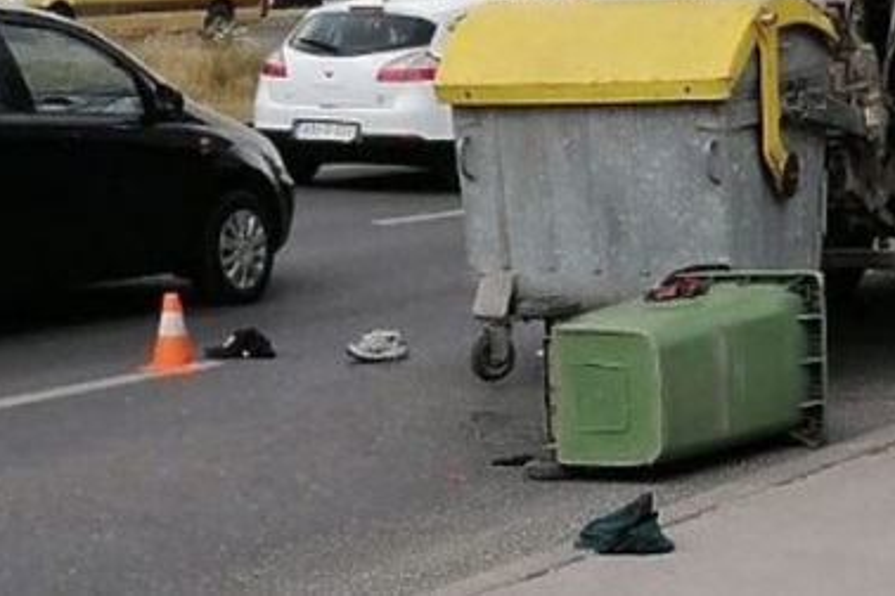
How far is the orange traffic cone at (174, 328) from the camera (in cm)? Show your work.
Opposite edges: (175, 291), (159, 375)
Real size ≈ 37.5 cm
Size in pixels = √((175 - 159)² + (375 - 291)²) = 86 px
Focal length ≈ 2310 px
Distance = focal length × real size / size in pixels = 2310 × 37.5 / 86 = 1007.3 cm
